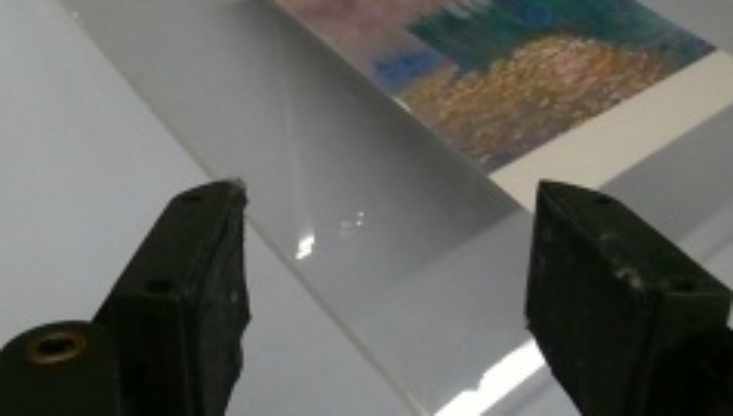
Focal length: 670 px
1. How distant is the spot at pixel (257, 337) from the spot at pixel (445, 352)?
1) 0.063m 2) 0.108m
1) 0.063m
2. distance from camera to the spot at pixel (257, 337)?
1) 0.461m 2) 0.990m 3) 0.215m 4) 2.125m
3) 0.215m
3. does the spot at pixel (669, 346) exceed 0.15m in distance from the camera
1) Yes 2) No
2) No
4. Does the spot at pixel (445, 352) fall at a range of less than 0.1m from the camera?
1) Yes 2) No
2) No
